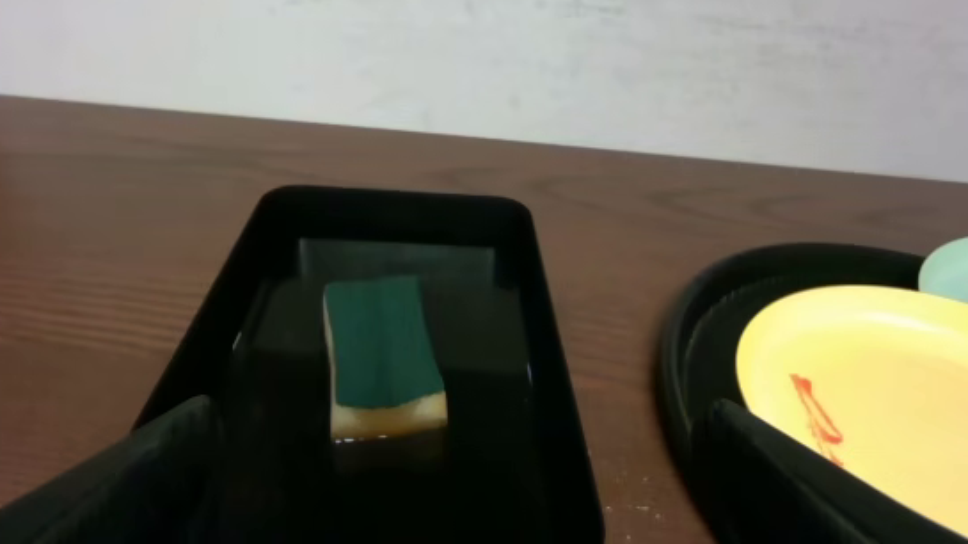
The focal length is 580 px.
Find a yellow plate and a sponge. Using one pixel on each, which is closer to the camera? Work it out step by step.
Yellow plate: pixel (880, 368), depth ≈ 33.3 cm
Sponge: pixel (388, 384), depth ≈ 27.8 cm
Comparison: 27.8 < 33.3
Closer to the camera: sponge
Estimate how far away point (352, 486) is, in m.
0.261
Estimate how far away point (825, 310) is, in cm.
35.6
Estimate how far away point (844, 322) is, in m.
0.353
